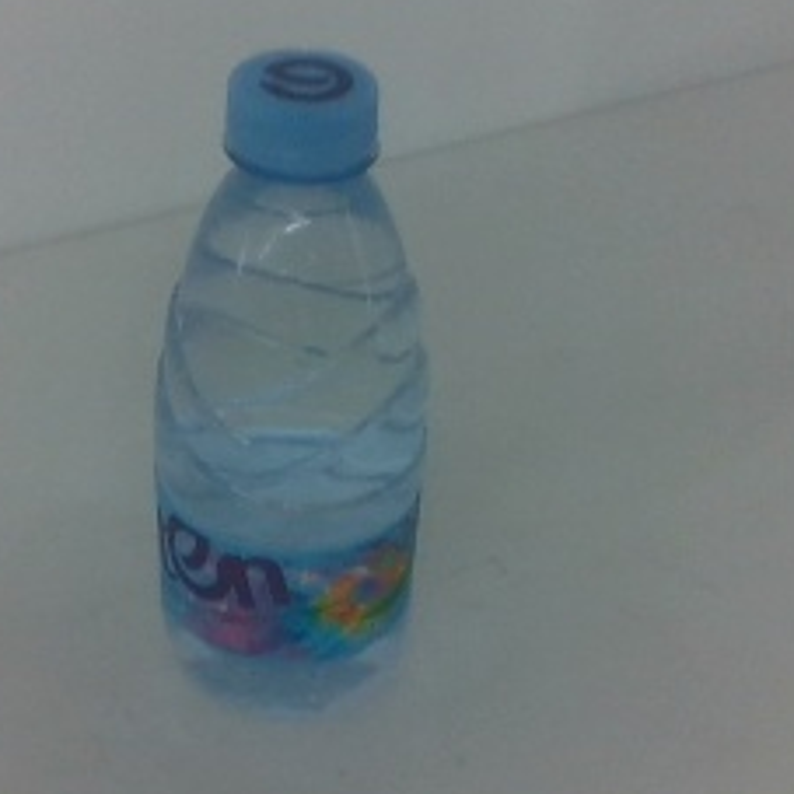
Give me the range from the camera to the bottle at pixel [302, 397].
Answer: Roughly 0.332 m from the viewpoint.
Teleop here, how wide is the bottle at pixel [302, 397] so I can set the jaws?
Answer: I'd put it at 0.064 m.
